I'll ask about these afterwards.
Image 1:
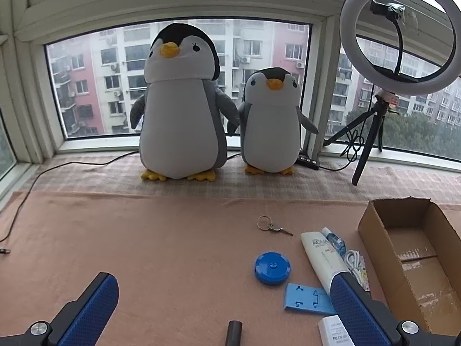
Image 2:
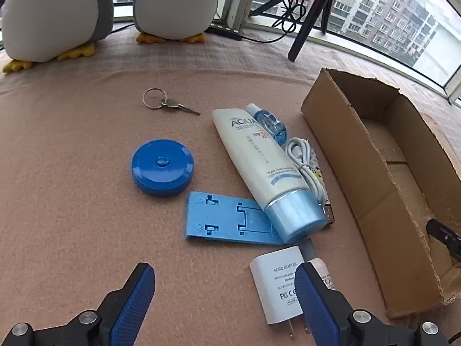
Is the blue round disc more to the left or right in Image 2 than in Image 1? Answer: left
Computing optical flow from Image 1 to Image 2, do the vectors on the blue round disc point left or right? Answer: left
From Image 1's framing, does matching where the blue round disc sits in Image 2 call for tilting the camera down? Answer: yes
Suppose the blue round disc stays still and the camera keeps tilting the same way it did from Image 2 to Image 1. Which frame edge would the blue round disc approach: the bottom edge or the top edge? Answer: the bottom edge
